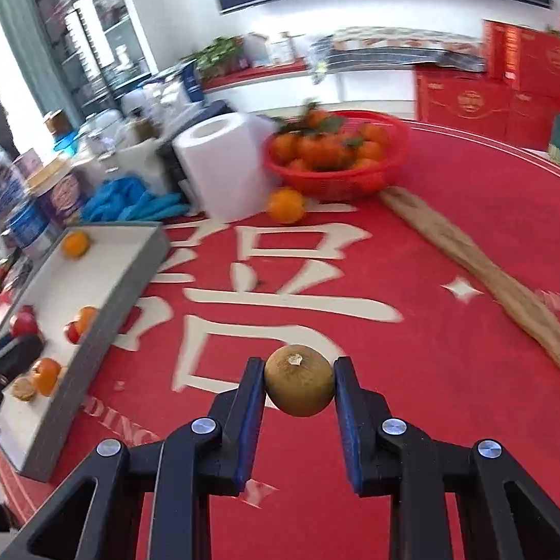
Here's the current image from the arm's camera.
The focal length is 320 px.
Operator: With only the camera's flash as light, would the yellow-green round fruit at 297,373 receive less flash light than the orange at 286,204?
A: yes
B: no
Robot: B
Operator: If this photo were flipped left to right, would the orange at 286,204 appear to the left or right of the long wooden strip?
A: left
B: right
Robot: B
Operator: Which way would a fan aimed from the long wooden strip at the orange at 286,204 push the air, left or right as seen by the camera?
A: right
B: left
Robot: B
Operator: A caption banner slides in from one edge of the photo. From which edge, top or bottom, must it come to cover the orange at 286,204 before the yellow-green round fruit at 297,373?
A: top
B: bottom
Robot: A
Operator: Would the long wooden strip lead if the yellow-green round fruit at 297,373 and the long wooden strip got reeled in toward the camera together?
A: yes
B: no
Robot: B
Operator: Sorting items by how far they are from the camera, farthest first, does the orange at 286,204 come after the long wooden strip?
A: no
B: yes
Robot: A
